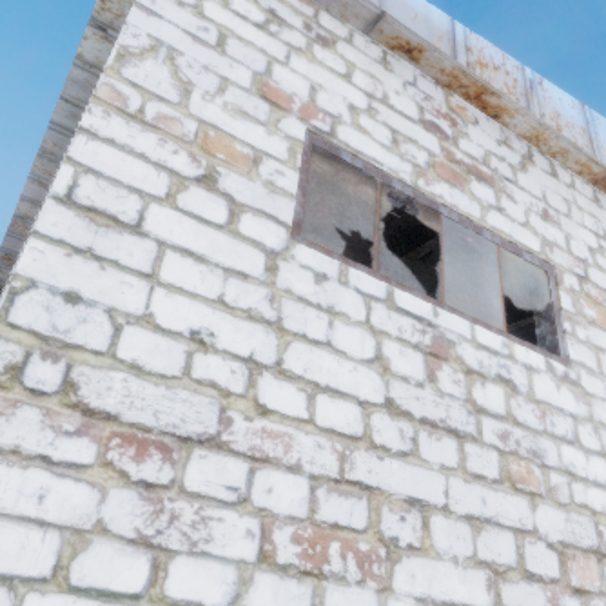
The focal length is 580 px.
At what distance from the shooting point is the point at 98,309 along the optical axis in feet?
9.72

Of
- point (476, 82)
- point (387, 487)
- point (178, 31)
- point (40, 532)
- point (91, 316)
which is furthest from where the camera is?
point (476, 82)

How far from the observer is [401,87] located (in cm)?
532

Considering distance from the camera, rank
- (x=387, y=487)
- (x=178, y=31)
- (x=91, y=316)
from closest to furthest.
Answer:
(x=91, y=316) → (x=387, y=487) → (x=178, y=31)

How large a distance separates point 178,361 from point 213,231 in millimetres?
870

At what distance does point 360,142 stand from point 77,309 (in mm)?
2742

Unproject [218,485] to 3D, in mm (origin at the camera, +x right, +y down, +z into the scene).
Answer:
(-431, 902, 3015)

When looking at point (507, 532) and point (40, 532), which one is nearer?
point (40, 532)

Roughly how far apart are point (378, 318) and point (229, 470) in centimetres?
154

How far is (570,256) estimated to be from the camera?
5890mm

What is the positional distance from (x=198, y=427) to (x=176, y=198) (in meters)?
1.36

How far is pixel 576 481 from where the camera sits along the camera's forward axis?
15.2 ft

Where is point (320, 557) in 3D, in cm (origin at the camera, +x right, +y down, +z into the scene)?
(8, 132, 320)

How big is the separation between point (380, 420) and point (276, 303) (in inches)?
38.7

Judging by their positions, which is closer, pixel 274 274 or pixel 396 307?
pixel 274 274

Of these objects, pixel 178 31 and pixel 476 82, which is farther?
pixel 476 82

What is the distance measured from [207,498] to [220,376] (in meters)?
0.62

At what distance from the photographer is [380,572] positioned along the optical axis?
11.1 ft

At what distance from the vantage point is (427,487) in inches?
149

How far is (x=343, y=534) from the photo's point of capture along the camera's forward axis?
333 cm

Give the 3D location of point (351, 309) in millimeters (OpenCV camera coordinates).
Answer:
(319, 23, 3952)

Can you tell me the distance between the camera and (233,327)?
3379 mm

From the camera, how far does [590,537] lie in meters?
4.48
